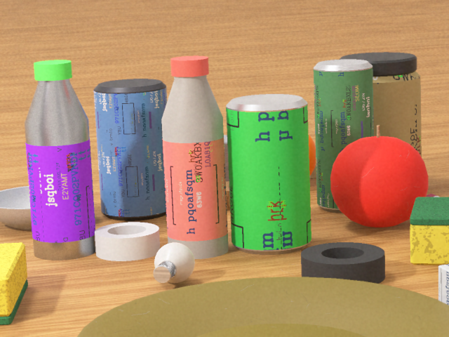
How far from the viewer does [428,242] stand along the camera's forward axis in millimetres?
994

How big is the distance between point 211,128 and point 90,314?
195mm

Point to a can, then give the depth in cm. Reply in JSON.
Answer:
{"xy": [130, 148], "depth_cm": 116.3}

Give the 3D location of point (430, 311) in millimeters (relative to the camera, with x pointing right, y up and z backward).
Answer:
(132, -91, -833)

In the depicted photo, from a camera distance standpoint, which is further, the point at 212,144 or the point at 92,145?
the point at 92,145

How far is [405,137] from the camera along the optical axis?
4.050 feet

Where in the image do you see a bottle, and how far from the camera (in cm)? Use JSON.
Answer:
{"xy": [194, 161], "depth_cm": 102.9}

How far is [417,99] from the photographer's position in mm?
1242

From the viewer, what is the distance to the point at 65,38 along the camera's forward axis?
2893 mm

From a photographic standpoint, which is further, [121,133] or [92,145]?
[92,145]

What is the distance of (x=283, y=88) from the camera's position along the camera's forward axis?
1980 millimetres

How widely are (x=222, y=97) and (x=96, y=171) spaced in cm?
53.2

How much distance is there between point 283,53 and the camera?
242.6 cm

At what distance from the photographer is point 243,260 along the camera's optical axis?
3.401 feet

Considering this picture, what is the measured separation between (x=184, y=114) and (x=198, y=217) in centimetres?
8.3

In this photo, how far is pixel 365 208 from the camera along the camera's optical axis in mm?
1089

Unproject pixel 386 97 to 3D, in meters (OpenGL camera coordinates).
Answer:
(0.152, 0.067, -1.221)

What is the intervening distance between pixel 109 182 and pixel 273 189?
0.669 ft
